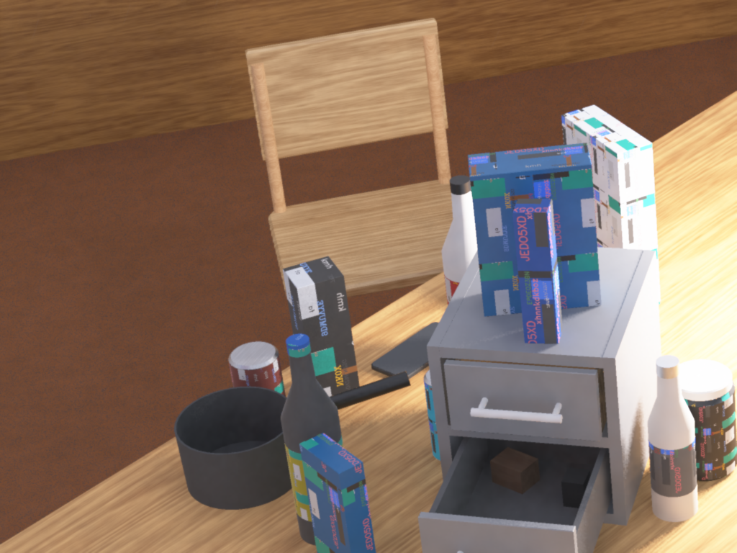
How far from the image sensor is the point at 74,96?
19.362 feet

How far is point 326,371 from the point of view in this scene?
2891 mm

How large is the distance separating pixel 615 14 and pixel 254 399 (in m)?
3.481

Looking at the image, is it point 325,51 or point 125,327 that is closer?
point 325,51

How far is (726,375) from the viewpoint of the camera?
2616mm

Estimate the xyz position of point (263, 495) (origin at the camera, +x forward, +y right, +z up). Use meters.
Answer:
(2.728, -0.145, -0.304)

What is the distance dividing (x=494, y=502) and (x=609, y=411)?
0.231 meters

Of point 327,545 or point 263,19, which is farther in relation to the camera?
point 263,19

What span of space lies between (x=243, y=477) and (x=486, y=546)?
40.8cm

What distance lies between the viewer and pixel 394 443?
2826 millimetres

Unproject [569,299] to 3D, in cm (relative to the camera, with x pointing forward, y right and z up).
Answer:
(258.2, 26.4, -3.1)

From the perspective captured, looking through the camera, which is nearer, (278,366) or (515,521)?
(515,521)

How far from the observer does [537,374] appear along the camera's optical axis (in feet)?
8.215

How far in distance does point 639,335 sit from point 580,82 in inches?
134.93

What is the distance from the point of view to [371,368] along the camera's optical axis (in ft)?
9.868

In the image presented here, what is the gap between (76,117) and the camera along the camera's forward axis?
19.472 ft

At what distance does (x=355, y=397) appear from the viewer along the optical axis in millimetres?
2752
